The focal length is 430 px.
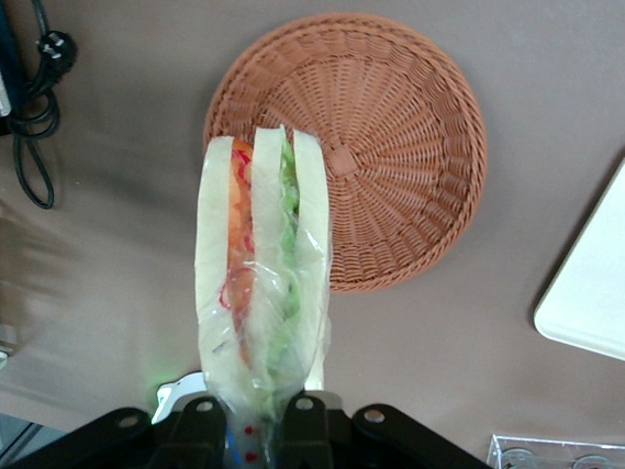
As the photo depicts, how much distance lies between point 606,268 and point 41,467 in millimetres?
566

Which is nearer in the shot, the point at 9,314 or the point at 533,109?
the point at 533,109

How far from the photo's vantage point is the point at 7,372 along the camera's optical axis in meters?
0.74

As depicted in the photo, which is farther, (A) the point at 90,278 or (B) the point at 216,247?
(A) the point at 90,278

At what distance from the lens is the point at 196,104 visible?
1.606ft

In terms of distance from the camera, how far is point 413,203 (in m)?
0.49

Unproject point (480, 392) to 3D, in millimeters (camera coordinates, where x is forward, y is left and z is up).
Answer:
(599, -238, -224)

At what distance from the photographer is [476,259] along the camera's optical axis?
1.694ft

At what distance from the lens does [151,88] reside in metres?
0.49

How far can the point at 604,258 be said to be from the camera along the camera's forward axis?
1.598ft

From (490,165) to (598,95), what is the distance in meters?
0.12

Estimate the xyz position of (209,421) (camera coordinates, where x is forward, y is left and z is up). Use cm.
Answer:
(11.0, 2.7, -4.8)

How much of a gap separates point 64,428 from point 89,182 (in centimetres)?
50.4

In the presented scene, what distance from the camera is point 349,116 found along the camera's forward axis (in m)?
0.46

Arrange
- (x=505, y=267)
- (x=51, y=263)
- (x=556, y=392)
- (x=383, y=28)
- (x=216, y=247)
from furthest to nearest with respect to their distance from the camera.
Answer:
(x=51, y=263), (x=556, y=392), (x=505, y=267), (x=383, y=28), (x=216, y=247)

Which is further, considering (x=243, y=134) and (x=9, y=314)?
(x=9, y=314)

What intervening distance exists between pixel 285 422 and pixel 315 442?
0.045 feet

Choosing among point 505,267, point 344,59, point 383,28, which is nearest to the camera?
point 383,28

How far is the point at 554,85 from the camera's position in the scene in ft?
1.39

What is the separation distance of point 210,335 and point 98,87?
48.6cm

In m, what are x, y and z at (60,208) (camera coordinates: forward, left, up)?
(0.579, 0.342, 0.036)

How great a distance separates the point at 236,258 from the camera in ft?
0.40

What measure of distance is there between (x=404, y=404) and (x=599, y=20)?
20.77 inches
